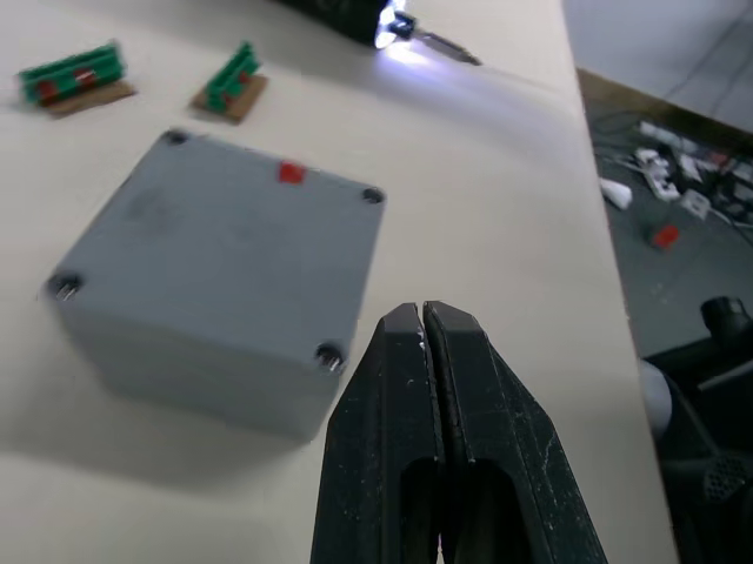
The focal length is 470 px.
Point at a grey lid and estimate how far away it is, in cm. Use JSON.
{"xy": [237, 223], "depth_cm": 12.6}
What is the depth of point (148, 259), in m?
0.113
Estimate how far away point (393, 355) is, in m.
0.072
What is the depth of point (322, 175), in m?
0.147
